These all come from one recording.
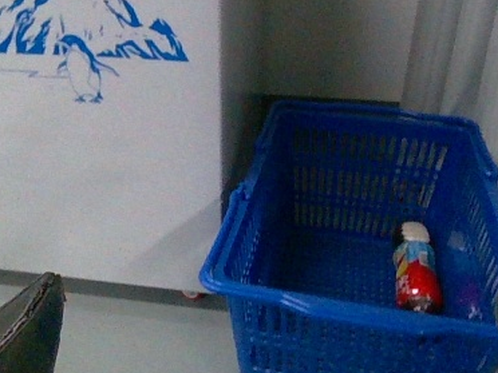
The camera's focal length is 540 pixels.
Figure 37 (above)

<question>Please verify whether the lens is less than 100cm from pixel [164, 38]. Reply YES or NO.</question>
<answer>YES</answer>
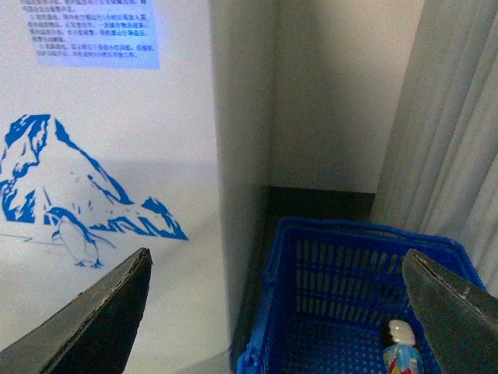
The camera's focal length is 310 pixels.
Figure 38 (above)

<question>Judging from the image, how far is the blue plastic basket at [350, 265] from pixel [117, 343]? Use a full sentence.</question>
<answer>The vector from the blue plastic basket at [350, 265] to pixel [117, 343] has a length of 58.8cm.</answer>
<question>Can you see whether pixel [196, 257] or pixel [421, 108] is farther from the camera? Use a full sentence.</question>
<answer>Ranking pixel [196, 257] and pixel [421, 108] by depth, the farther comes out as pixel [421, 108].</answer>
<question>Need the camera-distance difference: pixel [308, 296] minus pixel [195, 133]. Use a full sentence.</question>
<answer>Seen from the camera, pixel [308, 296] lies further off than pixel [195, 133] by about 41.1cm.</answer>
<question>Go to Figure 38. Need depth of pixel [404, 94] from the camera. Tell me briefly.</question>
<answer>The range from the camera to pixel [404, 94] is 73.8cm.</answer>
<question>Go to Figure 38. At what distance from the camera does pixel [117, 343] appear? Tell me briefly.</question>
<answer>In camera coordinates, pixel [117, 343] has a depth of 8.0cm.</answer>
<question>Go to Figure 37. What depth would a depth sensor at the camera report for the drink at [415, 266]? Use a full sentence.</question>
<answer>Along the camera's viewing axis, the drink at [415, 266] is 79.9cm out.</answer>
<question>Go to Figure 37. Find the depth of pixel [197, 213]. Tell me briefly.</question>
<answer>The depth of pixel [197, 213] is 70.4cm.</answer>
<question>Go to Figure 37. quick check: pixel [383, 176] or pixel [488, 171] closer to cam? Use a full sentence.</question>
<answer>When pixel [383, 176] and pixel [488, 171] are compared by distance to the camera, the closer is pixel [488, 171].</answer>
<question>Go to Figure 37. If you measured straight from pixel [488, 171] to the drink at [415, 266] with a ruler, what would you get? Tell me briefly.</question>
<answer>distance from pixel [488, 171] to the drink at [415, 266] is roughly 18.8cm</answer>
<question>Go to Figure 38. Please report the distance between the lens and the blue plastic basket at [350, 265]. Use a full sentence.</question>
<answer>The blue plastic basket at [350, 265] lies at roughly 60.9cm from the camera.</answer>
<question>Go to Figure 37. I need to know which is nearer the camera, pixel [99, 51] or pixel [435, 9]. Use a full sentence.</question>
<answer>Pixel [99, 51] and pixel [435, 9] differ in depth, and the closer of them is pixel [99, 51].</answer>
